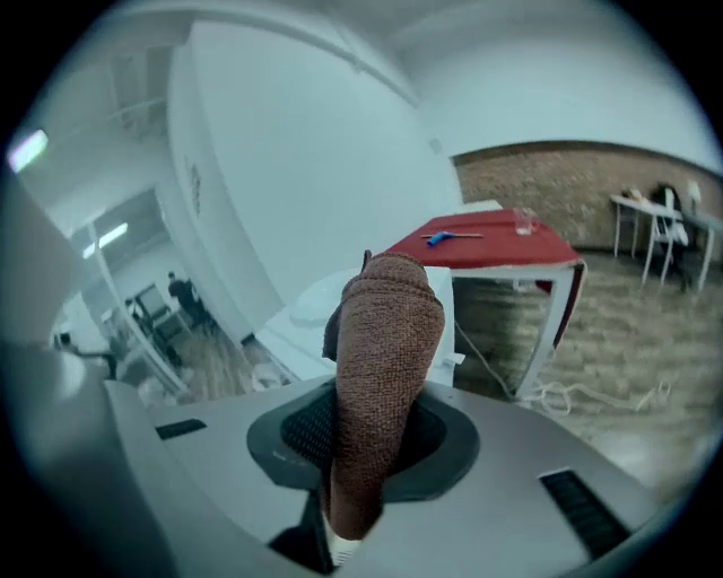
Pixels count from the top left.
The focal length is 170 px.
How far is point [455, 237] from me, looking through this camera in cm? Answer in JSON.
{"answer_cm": 73.5}
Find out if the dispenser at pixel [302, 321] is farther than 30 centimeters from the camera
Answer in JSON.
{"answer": false}
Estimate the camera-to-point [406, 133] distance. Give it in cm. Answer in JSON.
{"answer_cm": 118.1}
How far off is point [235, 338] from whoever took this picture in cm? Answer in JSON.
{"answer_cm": 187.2}
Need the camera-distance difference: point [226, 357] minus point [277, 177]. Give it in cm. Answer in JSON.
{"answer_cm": 138.9}
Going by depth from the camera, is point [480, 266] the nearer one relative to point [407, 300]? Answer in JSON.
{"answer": false}
